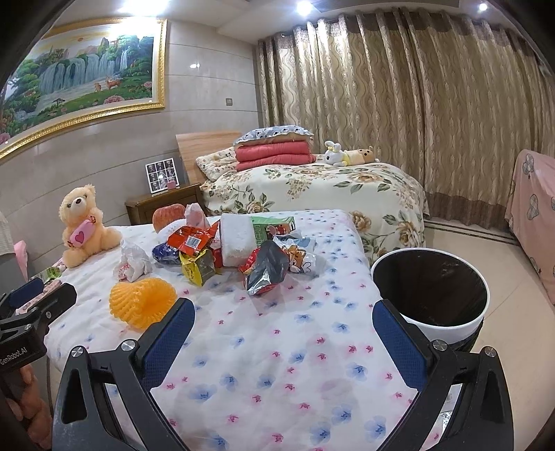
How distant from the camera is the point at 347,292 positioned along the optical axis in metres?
0.235

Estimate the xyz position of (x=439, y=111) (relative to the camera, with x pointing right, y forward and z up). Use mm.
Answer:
(1387, 1249, 1119)

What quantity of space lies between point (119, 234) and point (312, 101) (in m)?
2.172

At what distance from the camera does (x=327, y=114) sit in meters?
1.897

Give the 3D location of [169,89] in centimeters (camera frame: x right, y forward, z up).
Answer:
(-101.3, 137.3, 133.8)

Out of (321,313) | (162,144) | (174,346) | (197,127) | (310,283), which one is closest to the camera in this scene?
(174,346)

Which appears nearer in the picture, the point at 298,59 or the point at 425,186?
the point at 425,186

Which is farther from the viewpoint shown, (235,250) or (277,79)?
(277,79)

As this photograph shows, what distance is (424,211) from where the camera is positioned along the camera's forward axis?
1451 mm

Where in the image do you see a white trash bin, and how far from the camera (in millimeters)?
[430, 288], 332 millimeters

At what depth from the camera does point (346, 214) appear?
0.486 metres

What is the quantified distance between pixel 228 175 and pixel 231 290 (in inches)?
56.73

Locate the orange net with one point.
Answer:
(142,304)

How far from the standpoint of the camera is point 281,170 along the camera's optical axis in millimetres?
1307

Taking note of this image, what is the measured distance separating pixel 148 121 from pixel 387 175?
71.65 inches

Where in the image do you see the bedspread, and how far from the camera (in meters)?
[277, 354], 0.167 meters

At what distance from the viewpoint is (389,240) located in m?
0.849

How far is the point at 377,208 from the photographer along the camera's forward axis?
2.862ft

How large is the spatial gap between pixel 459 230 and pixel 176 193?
2265mm

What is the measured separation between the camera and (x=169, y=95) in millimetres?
1402
